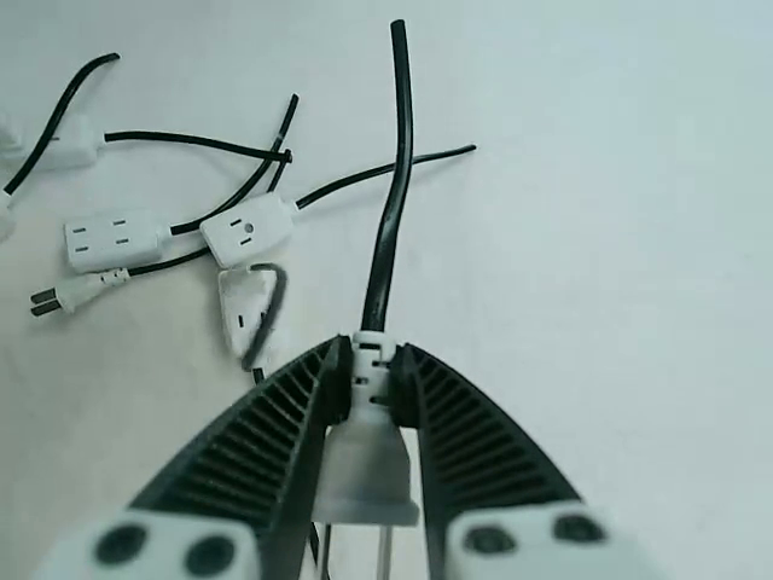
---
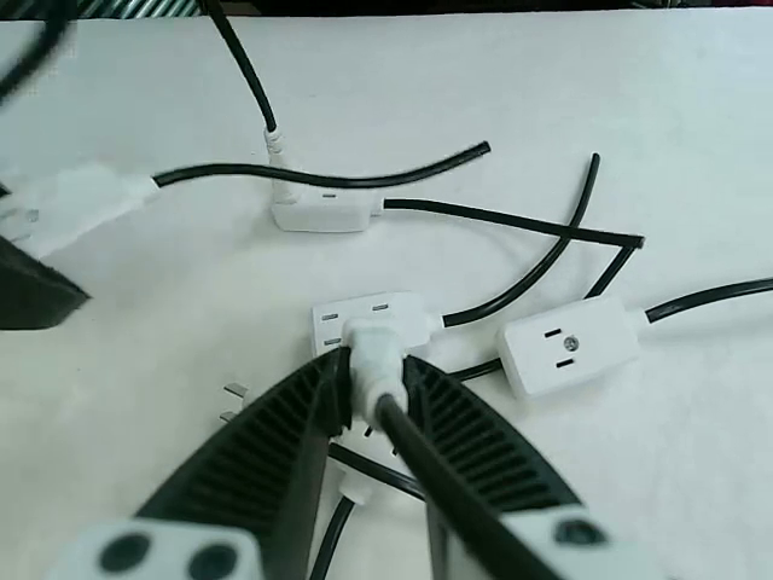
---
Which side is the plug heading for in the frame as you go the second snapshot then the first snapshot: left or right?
left

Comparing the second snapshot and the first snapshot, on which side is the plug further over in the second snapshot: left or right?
right

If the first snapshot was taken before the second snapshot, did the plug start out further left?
yes

